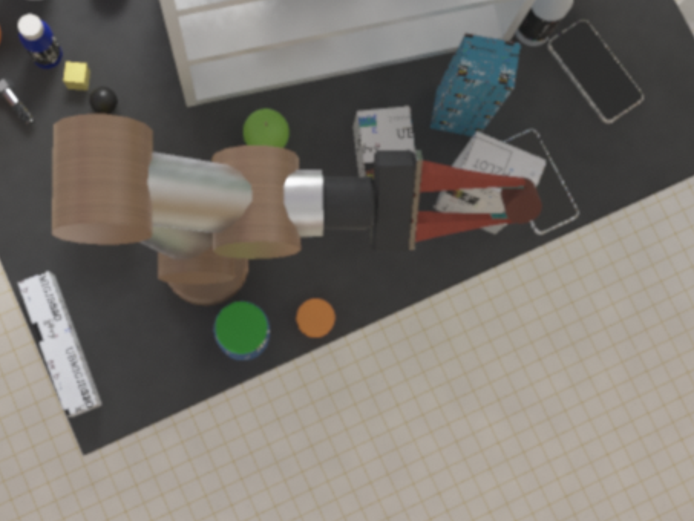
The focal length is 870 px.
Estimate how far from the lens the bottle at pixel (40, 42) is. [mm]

1204 mm

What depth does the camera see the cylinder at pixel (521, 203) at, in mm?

925 mm

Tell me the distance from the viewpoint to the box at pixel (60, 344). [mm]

1168 mm

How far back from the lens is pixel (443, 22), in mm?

1326 mm

